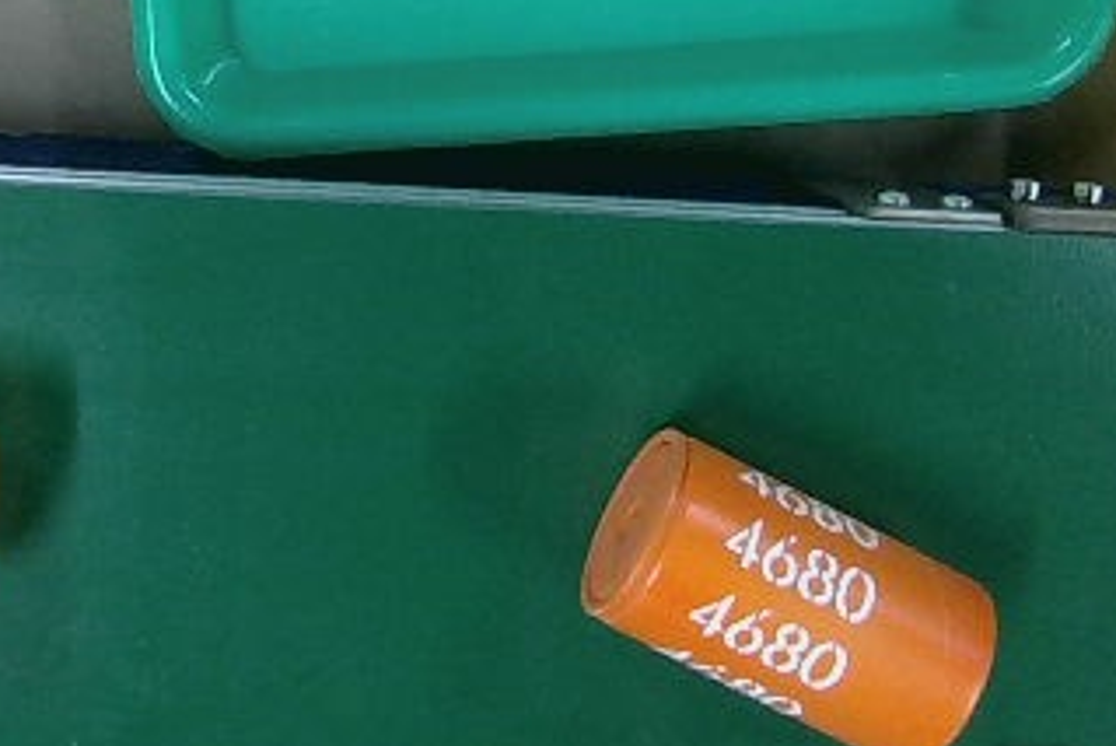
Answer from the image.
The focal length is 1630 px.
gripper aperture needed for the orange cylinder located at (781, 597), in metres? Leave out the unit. 0.047
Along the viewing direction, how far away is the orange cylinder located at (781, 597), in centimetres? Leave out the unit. 36.5
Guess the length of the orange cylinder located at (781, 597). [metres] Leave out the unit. 0.093
